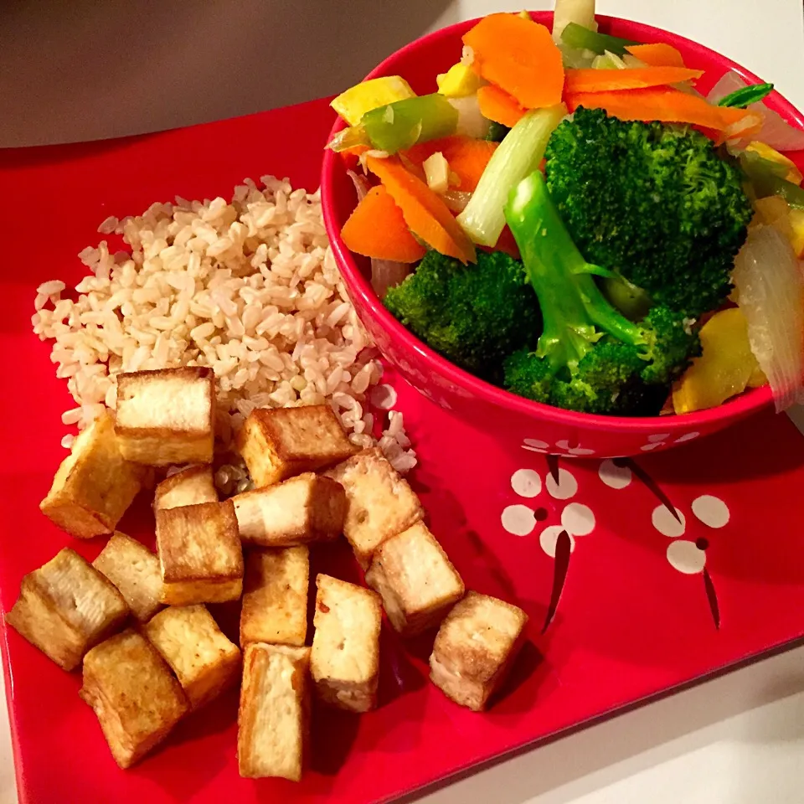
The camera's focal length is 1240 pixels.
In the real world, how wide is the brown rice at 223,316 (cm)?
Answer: ~9 centimetres
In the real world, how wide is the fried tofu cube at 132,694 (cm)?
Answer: ~2 centimetres
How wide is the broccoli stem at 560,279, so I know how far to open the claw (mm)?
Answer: ~15 millimetres
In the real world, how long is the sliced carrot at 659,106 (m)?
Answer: ~0.04 metres
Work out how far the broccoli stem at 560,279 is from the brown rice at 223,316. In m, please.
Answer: ~0.10 metres
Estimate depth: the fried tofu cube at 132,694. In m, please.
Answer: ~0.29 metres
